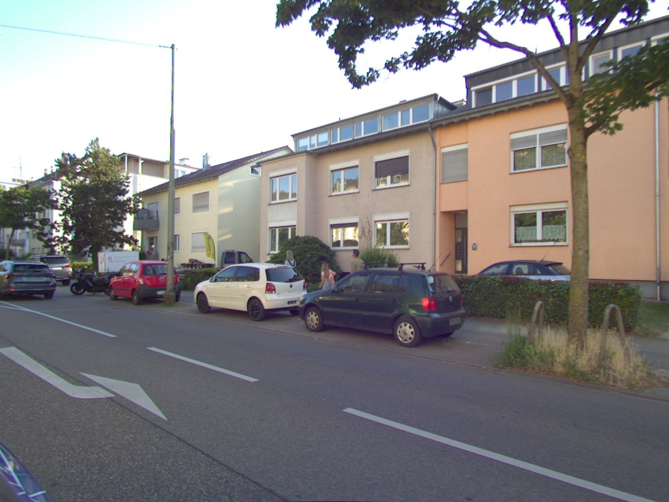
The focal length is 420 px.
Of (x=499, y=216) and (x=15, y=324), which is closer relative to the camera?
(x=15, y=324)

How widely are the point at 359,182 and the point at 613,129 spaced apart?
17217 millimetres

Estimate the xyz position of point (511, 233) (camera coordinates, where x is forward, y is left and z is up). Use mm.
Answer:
(17514, -7449, 731)

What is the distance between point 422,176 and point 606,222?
804cm

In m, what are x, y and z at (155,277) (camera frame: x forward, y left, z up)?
(14.73, 6.31, -0.91)

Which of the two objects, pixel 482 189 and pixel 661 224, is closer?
pixel 661 224

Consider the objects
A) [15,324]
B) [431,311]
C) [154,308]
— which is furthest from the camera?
[154,308]

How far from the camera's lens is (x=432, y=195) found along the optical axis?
784 inches

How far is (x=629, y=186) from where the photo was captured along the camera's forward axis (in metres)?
14.7

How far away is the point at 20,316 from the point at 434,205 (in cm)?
1607

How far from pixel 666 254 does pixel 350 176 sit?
17.8 m

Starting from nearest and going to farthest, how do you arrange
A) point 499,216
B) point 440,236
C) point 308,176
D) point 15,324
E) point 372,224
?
point 15,324, point 499,216, point 440,236, point 372,224, point 308,176

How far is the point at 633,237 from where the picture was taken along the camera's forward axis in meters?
14.6

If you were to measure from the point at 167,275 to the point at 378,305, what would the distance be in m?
9.78

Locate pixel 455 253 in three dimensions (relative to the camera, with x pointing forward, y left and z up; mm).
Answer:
(20787, -6028, -129)

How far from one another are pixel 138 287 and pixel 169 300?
4.08ft

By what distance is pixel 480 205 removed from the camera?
1821cm

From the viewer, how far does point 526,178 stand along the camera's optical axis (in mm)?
16975

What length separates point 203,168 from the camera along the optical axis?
1575 inches

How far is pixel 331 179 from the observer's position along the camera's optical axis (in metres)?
24.4

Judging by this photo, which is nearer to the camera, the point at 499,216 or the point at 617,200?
the point at 617,200

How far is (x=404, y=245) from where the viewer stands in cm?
2104

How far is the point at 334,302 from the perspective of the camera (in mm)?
8753
